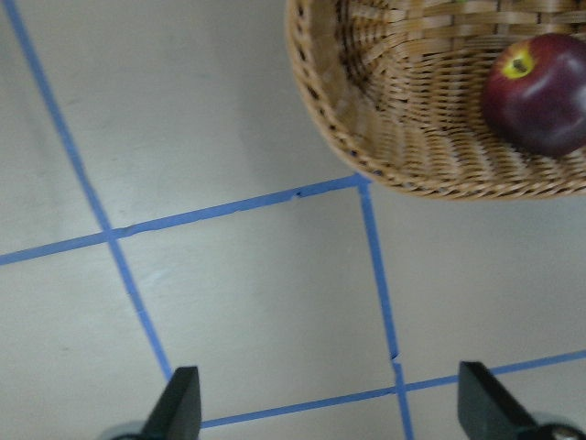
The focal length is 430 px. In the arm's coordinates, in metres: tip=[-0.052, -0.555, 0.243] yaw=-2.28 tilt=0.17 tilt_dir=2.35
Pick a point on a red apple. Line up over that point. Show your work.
Red apple: at (534, 93)
Where the gripper would land: (312, 214)
Gap right in the image ≈ 0.153 m
Gap up in the image ≈ 0.100 m
Image right, in the arm's axes = (cos(yaw), sin(yaw)) = (cos(-2.28), sin(-2.28)) = (-0.651, -0.759)
Image up, in the arm's axes = (-sin(yaw), cos(yaw)) = (0.759, -0.651)
Move = gap right × image right + gap up × image up = 0.153 × (-0.651, -0.759) + 0.100 × (0.759, -0.651) = (-0.024, -0.181) m
Target = tip + move = (-0.052, -0.555) + (-0.024, -0.181) = (-0.076, -0.736) m
Distance to move = √((-0.024)² + (-0.181)²) = 0.183 m
Lined up already (within 0.02 m)? 0.183 ≥ 0.02, so no
